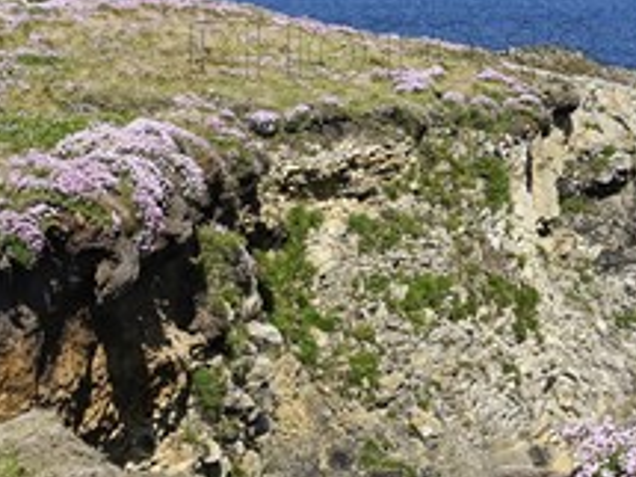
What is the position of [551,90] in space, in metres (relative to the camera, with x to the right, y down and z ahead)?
(8.65, -5.47, 45.05)

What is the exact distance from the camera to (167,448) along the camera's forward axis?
29963mm

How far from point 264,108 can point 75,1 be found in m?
14.9

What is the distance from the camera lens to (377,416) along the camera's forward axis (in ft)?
109

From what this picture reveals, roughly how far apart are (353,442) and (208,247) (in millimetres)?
6281

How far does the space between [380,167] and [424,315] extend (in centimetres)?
544

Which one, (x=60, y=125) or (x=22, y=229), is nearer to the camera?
(x=22, y=229)

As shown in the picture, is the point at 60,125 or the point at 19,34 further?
the point at 19,34

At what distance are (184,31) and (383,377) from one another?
19.0m

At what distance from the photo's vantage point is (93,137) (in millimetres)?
31409

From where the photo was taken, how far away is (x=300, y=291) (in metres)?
35.5

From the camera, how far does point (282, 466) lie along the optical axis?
3162cm

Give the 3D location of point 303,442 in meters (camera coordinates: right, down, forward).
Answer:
(-0.31, 5.15, 32.29)

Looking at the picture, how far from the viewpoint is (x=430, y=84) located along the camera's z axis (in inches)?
1693

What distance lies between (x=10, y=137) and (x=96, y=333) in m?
7.03

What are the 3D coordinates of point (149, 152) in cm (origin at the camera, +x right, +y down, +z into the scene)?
(-419, -219, 3193)

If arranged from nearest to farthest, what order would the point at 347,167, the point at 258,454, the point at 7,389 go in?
the point at 7,389 → the point at 258,454 → the point at 347,167

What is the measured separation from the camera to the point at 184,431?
30.5m

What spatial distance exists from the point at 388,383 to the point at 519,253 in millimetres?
7113

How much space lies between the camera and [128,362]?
1159 inches

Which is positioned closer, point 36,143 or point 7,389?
point 7,389

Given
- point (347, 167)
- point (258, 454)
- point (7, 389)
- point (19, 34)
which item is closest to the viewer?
point (7, 389)

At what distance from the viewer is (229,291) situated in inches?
1293
